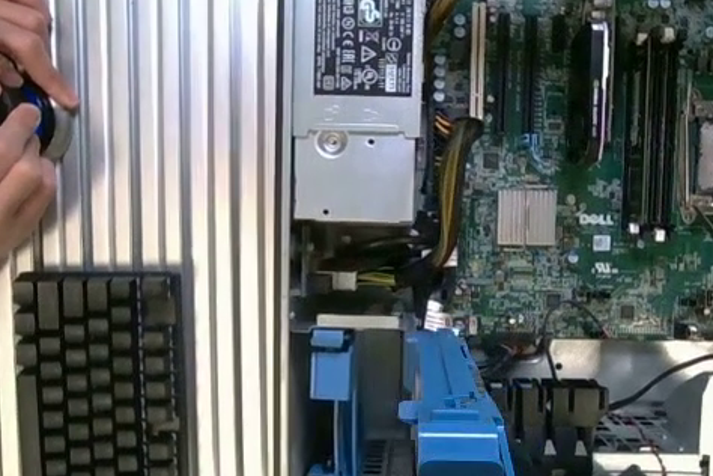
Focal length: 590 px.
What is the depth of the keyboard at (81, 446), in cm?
44.5
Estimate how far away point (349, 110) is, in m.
0.306
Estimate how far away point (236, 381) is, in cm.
48.9
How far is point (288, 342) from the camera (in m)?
0.311
